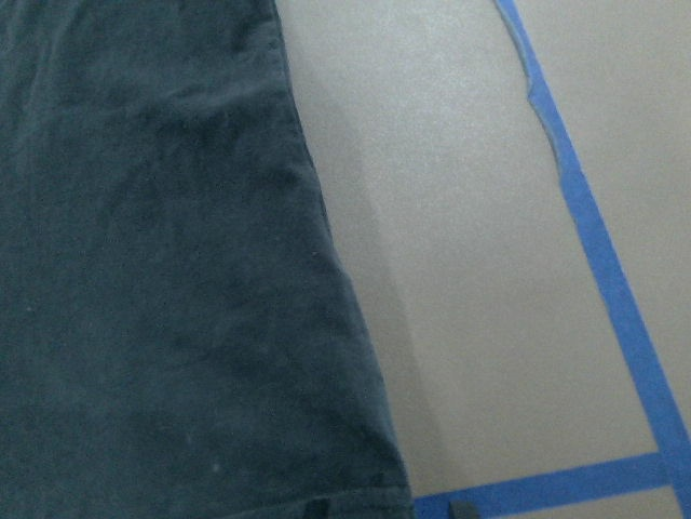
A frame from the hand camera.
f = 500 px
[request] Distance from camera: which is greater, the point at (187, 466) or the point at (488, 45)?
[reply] the point at (488, 45)
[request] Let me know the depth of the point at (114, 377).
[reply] 194 millimeters
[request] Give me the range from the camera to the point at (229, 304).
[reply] 192 millimeters
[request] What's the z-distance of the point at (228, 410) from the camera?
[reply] 180 millimeters
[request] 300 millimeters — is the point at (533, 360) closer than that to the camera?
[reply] yes
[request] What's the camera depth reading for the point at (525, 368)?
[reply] 170 millimeters
